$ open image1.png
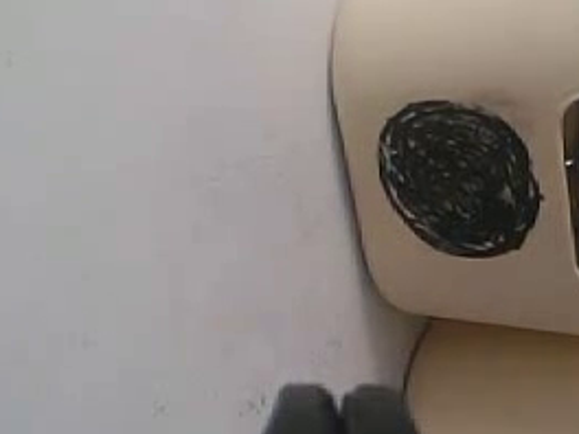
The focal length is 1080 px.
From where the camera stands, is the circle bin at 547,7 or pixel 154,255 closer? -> Pixel 154,255.
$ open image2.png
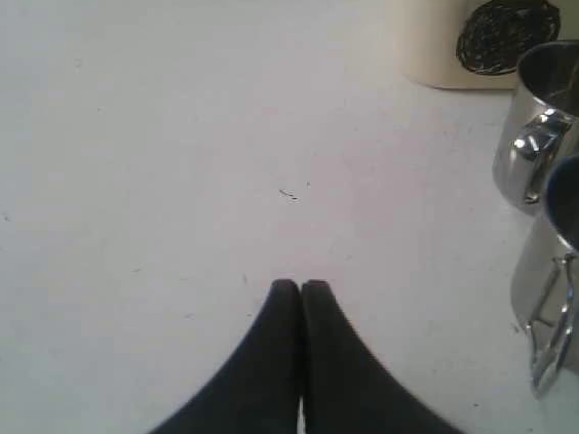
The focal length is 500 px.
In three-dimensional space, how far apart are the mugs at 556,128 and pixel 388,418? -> Approximately 235 millimetres.
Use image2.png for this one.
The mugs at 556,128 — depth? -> Approximately 255 millimetres.
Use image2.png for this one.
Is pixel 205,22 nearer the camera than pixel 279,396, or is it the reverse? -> Pixel 279,396.
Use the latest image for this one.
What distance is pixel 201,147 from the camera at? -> Approximately 359 millimetres.
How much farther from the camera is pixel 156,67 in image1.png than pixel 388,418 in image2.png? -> 247 millimetres.
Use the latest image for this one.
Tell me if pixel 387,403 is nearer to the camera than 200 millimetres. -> Yes.
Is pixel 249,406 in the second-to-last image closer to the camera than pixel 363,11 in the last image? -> Yes.
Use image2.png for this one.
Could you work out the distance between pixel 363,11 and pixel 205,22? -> Approximately 158 millimetres.
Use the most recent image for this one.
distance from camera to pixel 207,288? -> Approximately 276 millimetres.
